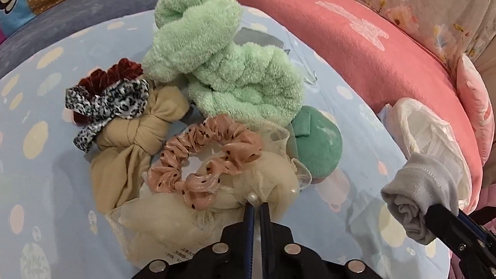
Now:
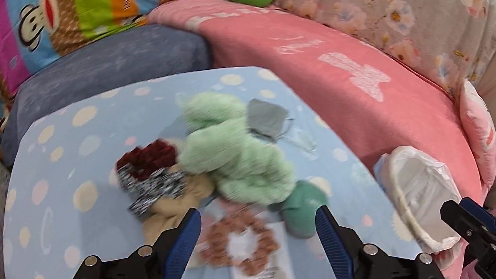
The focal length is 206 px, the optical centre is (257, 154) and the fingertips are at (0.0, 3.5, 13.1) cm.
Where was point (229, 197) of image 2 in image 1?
[210, 115]
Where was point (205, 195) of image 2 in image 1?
[176, 115]
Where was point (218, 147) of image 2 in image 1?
[197, 28]
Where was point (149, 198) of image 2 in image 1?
[97, 121]
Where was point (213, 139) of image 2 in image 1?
[190, 18]
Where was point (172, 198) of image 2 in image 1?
[127, 119]
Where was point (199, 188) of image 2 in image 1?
[167, 104]
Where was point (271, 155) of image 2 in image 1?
[271, 54]
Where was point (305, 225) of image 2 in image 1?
[317, 160]
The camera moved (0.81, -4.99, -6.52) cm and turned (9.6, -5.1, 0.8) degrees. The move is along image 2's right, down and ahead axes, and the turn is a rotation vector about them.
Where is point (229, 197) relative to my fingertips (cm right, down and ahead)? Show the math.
Match in image 1: (210, 115)
Lens distortion: small
Without the rotation = (210, 115) rotated by (-9.6, 5.1, -0.8) degrees = (229, 151)
Shift in y = 151 - 197 = -46 px
Pixels from centre = 151 - 154 = -3 px
Depth = (focal length * move down - pixels from centre * move ahead) / shift = (206 * (-4.99) - (-3) * (-6.52)) / (-46) = (-1027.94 - 19.56) / (-46) = -1047.5 / (-46) = 22.8 cm
Right of the camera = (x - centre x) * depth / focal length = (229 - 257) * 22.8 / 206 = -3.1 cm
Down from the camera = (y - centre y) * depth / focal length = (197 - 154) * 22.8 / 206 = 4.8 cm
Offset = (right, down, depth) - fingertips = (-3.1, 4.8, 22.8) - (0.0, 3.5, 13.1) = (-3.1, 1.3, 9.7) cm
Would the fingertips close on that exact spot? no
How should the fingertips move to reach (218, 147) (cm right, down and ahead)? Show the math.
Match in image 1: (197, 28)
Lens distortion: too large to triangulate
Depth by eye ~ 18.1 cm
Right of the camera = (x - centre x) * depth / focal length = (218 - 257) * 18.1 / 206 = -3.4 cm
Down from the camera = (y - centre y) * depth / focal length = (147 - 154) * 18.1 / 206 = -0.6 cm
Offset = (right, down, depth) - fingertips = (-3.4, -0.6, 18.1) - (0.0, 3.5, 13.1) = (-3.4, -4.1, 5.0) cm
Would the fingertips close on that exact spot? no
